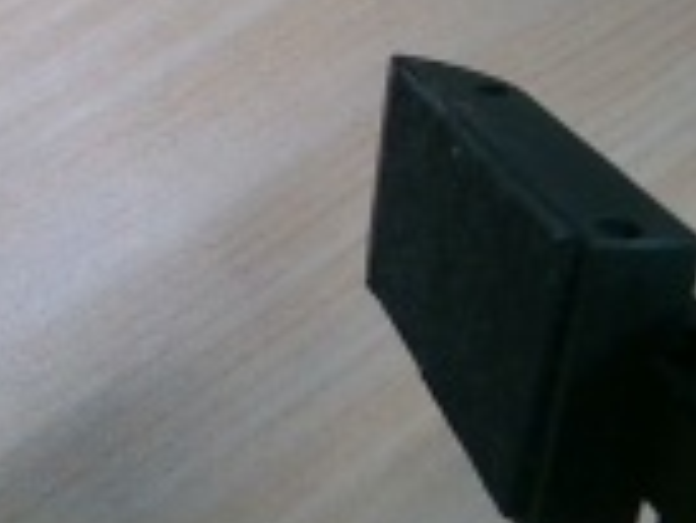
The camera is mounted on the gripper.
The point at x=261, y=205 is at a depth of 0.150 m.
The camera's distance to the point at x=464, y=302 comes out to 0.098 m.
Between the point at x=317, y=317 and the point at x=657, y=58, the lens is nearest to the point at x=317, y=317.
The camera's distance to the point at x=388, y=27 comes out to 0.171 m.
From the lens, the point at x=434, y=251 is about 0.103 m away.
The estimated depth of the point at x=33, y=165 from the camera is 0.145 m.
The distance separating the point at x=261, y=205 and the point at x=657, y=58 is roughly 0.068 m.
